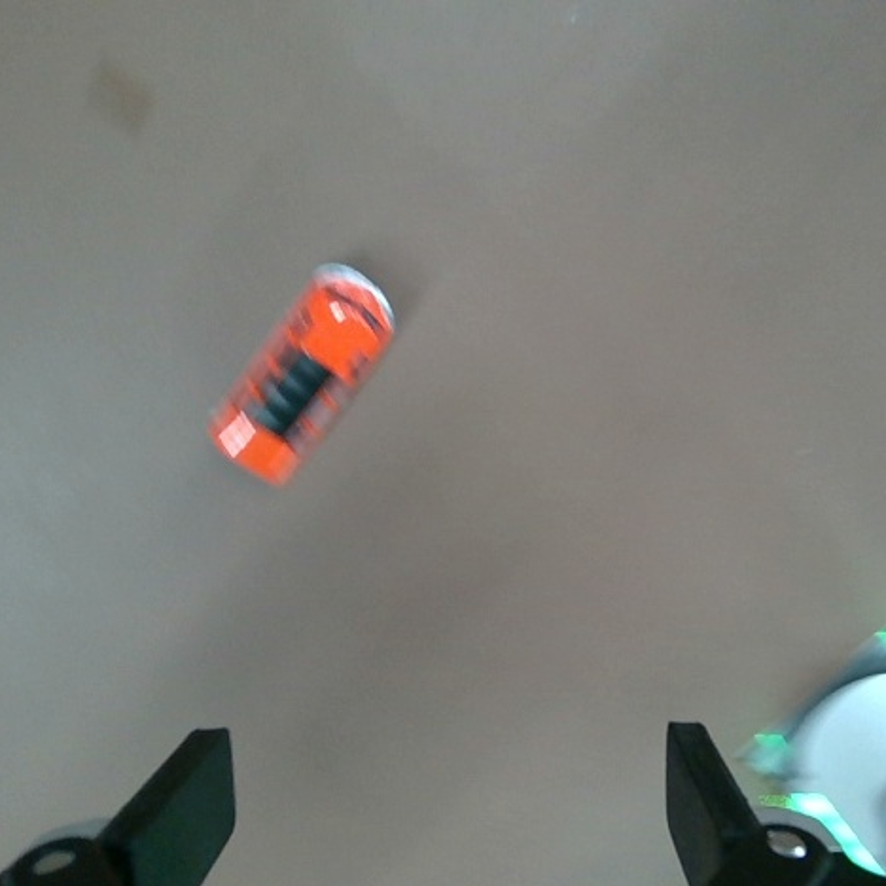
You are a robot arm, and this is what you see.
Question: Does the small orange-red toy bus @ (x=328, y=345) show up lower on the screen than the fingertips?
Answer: No.

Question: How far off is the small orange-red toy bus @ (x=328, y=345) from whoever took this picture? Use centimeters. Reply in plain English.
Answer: The camera is 39.4 centimetres from the small orange-red toy bus @ (x=328, y=345).

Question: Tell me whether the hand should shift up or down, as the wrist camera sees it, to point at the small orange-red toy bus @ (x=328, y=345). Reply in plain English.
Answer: Move up in the image.

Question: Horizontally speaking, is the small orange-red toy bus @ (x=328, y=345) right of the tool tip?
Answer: no

